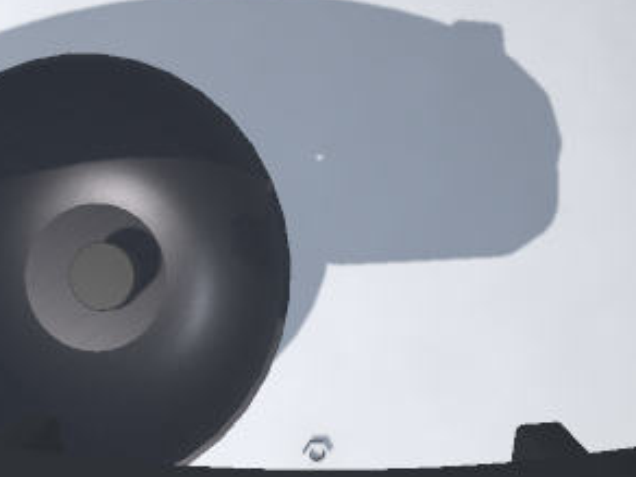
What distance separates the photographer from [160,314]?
292mm

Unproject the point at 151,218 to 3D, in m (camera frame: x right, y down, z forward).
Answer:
(-0.090, -0.011, 0.296)

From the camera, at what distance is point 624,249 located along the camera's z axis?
1.162 feet

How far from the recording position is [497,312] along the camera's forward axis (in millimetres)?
331

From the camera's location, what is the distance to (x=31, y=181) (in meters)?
0.28

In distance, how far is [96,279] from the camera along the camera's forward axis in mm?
264

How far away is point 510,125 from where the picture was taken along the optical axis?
347 millimetres

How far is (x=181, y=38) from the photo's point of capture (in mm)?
315

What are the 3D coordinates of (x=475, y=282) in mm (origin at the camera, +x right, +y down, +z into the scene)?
(95, 26, 331)

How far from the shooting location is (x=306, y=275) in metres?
0.31
